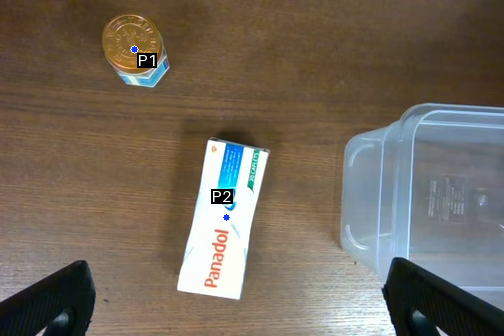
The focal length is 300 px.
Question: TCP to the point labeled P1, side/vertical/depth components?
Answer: left: 74 mm, up: 55 mm and forward: 151 mm

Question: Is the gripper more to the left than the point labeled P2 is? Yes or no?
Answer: no

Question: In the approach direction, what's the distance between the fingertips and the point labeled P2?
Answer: 123 mm

